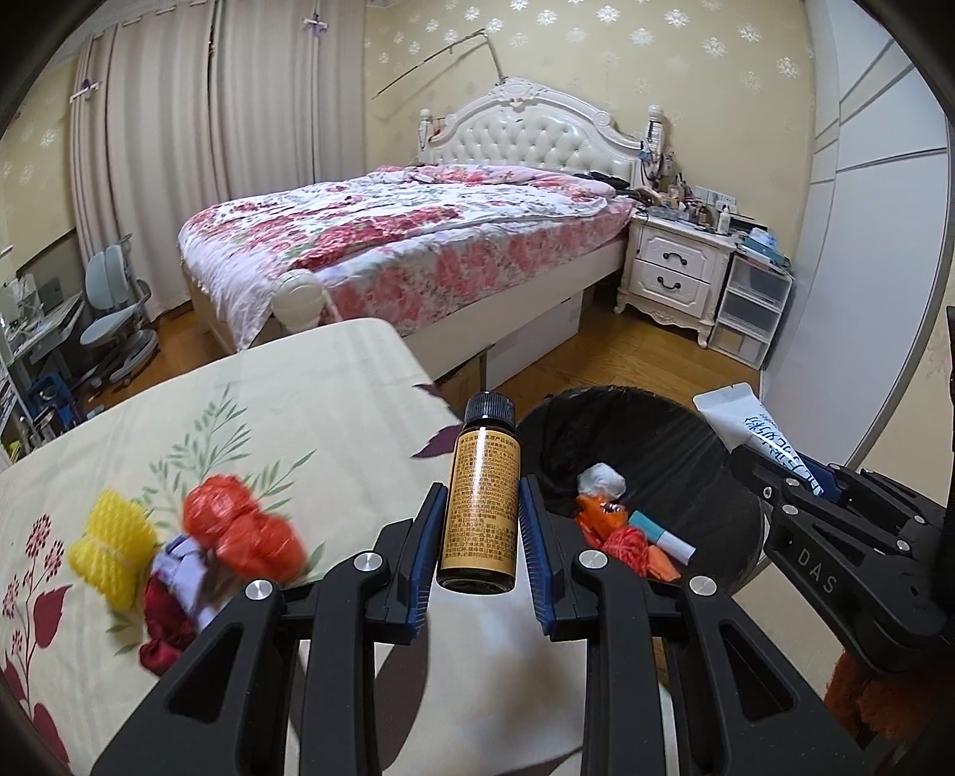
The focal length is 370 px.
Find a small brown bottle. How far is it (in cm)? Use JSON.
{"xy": [478, 548], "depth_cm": 9.7}
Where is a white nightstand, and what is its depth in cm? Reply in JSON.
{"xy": [674, 268], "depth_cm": 150.9}
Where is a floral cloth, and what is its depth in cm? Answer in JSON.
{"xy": [409, 246], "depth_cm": 72.2}
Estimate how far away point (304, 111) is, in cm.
198.9
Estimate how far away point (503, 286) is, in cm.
101.1
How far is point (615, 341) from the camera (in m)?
1.63
